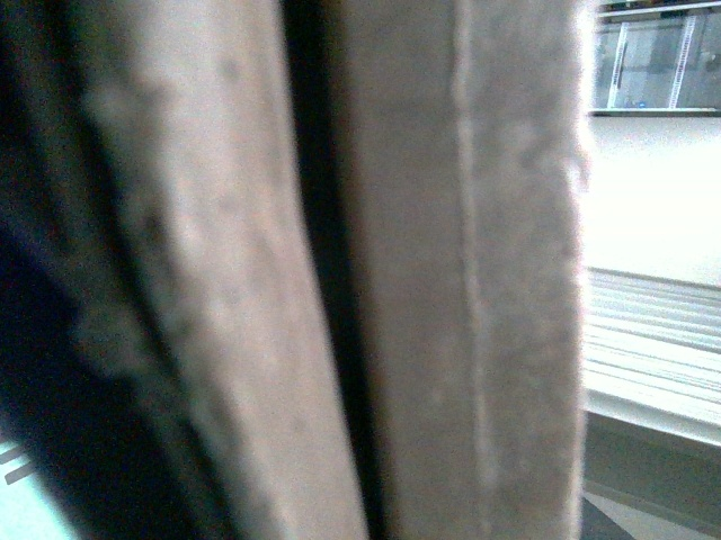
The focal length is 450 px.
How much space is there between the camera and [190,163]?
0.204 feet

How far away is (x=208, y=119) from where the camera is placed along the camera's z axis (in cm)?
6.1

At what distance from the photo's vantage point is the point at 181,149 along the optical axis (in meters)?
0.061

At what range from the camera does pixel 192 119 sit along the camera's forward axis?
0.198ft
